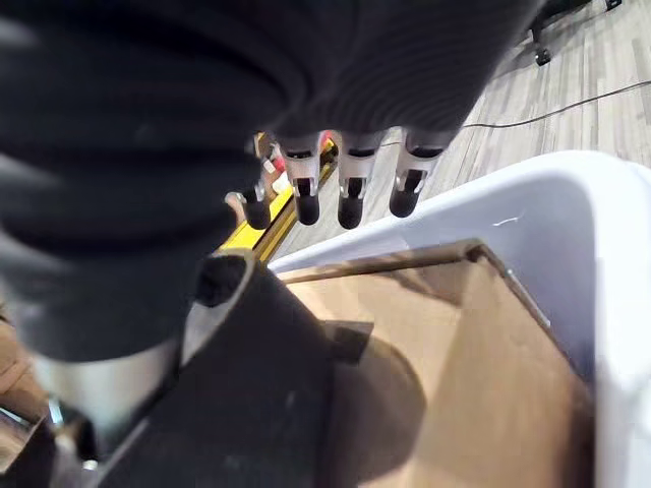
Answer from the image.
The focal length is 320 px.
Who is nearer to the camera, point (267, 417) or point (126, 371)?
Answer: point (126, 371)
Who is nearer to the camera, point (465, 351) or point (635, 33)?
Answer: point (465, 351)
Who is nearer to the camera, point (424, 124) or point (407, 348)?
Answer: point (424, 124)
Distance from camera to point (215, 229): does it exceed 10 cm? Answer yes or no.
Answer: no
